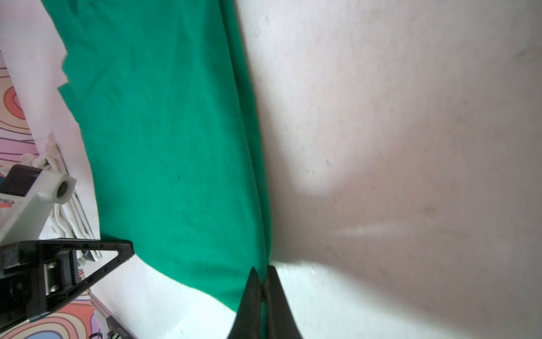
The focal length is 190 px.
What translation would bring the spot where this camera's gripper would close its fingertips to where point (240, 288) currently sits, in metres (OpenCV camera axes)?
(-0.012, 0.025, 0.034)

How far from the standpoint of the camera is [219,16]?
0.086 meters

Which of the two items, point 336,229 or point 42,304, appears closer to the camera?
point 336,229

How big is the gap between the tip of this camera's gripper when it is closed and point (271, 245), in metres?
0.021

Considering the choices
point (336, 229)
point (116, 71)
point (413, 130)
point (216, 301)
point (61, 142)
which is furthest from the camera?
point (61, 142)

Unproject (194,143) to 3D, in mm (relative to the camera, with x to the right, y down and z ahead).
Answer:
(-37, -13, 106)

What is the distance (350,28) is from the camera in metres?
0.066

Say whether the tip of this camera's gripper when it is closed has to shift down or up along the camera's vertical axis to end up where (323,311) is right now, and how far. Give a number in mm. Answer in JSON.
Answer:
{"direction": "down", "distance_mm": 23}

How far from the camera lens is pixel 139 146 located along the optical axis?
14.3 centimetres

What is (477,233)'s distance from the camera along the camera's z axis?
6.1 centimetres

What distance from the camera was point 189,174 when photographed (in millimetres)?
115

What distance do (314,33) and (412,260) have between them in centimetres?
9.0

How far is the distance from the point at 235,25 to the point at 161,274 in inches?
9.59

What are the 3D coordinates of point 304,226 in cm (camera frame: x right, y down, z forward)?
(2.3, 2.8, 9.8)

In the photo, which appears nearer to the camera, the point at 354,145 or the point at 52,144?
the point at 354,145

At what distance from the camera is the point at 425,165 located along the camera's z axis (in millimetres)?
64

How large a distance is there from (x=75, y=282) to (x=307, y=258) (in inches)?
10.30

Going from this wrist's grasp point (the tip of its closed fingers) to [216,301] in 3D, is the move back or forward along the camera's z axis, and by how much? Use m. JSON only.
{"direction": "forward", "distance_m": 0.066}

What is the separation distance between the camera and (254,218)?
107 mm

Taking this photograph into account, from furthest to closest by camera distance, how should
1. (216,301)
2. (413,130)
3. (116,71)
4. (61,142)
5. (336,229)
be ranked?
(61,142) > (216,301) > (116,71) > (336,229) > (413,130)

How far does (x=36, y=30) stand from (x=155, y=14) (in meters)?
0.322

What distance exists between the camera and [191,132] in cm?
10.5

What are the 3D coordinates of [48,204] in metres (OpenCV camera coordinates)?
(-0.239, 0.038, 0.213)

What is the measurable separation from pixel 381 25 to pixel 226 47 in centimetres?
6.2

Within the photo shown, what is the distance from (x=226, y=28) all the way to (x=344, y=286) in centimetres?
12.9

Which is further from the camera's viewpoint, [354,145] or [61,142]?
[61,142]

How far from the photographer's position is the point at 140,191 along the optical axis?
169 millimetres
